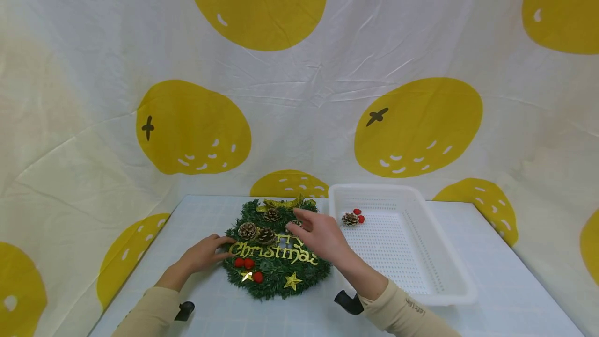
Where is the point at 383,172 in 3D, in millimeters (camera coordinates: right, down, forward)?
(260, 17, 676)

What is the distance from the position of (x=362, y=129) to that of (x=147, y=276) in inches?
26.64

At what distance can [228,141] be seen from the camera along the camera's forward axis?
0.628 m

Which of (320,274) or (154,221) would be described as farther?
(154,221)

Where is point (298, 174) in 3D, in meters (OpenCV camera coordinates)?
(-0.006, 0.024, 0.704)

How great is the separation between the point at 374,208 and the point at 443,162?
257mm

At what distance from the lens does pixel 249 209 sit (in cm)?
66.3

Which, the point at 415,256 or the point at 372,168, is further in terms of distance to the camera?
the point at 372,168

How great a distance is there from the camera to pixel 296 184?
0.730 m

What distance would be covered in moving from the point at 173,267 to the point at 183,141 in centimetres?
36.7

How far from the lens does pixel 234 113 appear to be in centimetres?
56.6

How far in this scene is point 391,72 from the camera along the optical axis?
49.2 cm

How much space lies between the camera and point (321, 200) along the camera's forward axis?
75.7 centimetres

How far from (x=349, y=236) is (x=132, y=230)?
0.574 metres

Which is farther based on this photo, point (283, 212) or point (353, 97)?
point (283, 212)

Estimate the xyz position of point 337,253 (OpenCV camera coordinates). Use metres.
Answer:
(0.060, 0.154, 0.348)

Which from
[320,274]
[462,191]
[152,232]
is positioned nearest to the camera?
[320,274]

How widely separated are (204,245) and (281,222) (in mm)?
206

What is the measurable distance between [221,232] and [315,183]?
33.4 centimetres

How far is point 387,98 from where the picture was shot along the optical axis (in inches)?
20.89

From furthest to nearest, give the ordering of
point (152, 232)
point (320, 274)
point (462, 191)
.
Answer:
point (462, 191) → point (152, 232) → point (320, 274)

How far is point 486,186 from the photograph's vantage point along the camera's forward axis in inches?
25.98

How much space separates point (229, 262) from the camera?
21.17 inches
